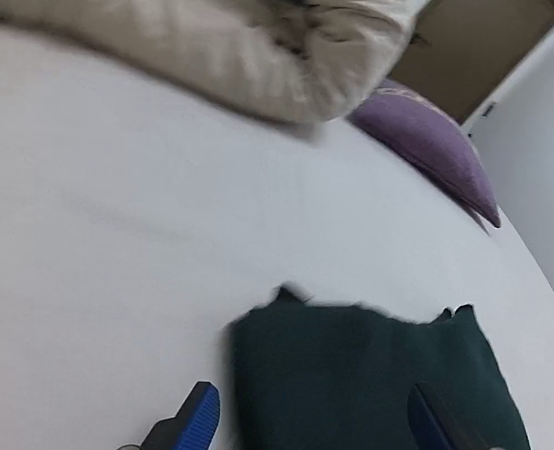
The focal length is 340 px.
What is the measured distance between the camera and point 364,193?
0.454 m

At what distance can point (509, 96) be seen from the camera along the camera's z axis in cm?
214.7

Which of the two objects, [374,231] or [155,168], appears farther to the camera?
[374,231]

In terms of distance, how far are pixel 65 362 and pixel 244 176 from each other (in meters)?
0.236

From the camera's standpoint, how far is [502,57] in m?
2.065

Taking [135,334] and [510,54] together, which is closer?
[135,334]

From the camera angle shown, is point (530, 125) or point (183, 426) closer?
point (183, 426)

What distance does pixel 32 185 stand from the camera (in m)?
0.192

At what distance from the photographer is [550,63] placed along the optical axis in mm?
1811

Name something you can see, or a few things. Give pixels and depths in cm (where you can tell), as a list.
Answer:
- beige duvet [199,9]: 38.2 cm
- folded dark green garment [368,411]
- white bed [88,244]: 18.5 cm

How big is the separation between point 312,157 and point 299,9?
0.780ft

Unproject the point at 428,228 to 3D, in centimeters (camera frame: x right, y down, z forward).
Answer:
(23.9, 0.0, 50.3)

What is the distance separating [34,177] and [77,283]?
9.9 cm

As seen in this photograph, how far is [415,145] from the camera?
0.704 m

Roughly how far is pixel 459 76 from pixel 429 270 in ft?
8.505

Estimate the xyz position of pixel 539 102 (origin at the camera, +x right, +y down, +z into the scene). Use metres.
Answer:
(1.850, -1.023, 1.833)

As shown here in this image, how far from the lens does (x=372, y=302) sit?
11.21 inches

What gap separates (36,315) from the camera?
5.41 inches
